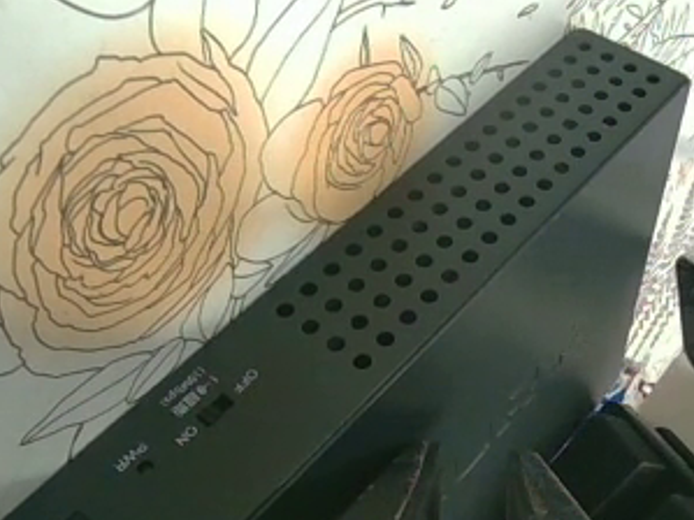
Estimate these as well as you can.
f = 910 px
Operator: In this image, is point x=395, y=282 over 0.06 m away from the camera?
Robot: Yes.
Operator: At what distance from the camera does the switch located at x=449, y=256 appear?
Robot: 0.14 m.
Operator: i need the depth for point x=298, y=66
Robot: 0.12 m.
